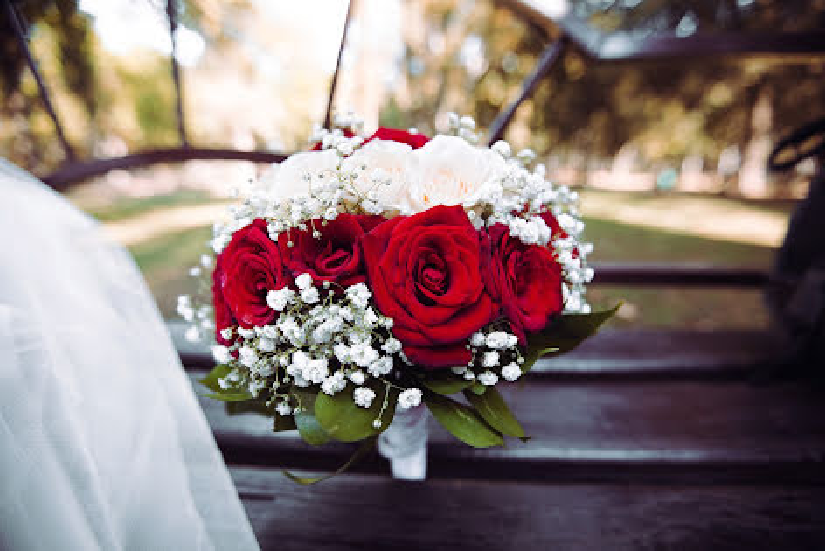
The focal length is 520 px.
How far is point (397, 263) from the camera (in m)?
0.280
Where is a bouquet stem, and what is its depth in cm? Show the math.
Position in the image: (406, 443)
Edge pixels: (406, 480), (409, 408)
Size in the image = √((409 − 406)² + (480 − 408)²) = 72 px
True size ≈ 5.3 cm
Distance from the camera = focal length × true size / size in the image = 520 × 5.3 / 72 = 38.3 cm
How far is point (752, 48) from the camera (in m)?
0.496
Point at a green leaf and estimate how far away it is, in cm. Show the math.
Position in the image: (565, 334)
Edge pixels: (521, 364), (621, 303)
Size in the image = √((621 − 521)² + (364 − 303)²) = 117 px
True size ≈ 7.5 cm
Distance from the camera = focal length × true size / size in the image = 520 × 7.5 / 117 = 33.3 cm
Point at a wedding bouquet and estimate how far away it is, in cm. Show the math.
Position in the image: (392, 284)
Edge pixels: (193, 326), (591, 245)
Size in the image = √((591 − 193)² + (326 − 245)²) = 406 px
True size ≈ 23.7 cm
Distance from the camera = focal length × true size / size in the image = 520 × 23.7 / 406 = 30.4 cm
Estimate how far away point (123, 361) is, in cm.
31.2
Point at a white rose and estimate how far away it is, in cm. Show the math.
Position in the image: (450, 174)
Edge pixels: (408, 186), (502, 160)
Size in the image = √((502 − 408)² + (186 − 160)²) = 98 px
True size ≈ 5.8 cm
Distance from the camera = focal length × true size / size in the image = 520 × 5.8 / 98 = 30.8 cm
